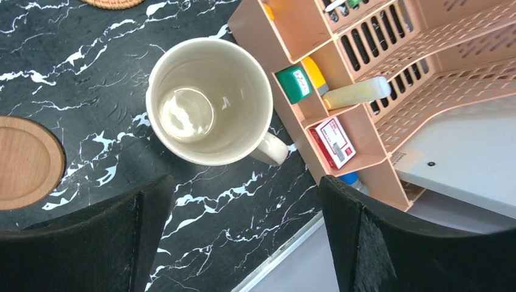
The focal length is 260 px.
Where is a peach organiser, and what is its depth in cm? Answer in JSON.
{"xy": [252, 27], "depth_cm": 28.9}
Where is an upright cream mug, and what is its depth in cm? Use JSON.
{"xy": [210, 100], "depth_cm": 31.4}
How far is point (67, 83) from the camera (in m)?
0.269
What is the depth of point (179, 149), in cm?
19.1
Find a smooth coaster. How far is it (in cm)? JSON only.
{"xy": [24, 161], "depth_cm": 25.4}
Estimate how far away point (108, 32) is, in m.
0.281
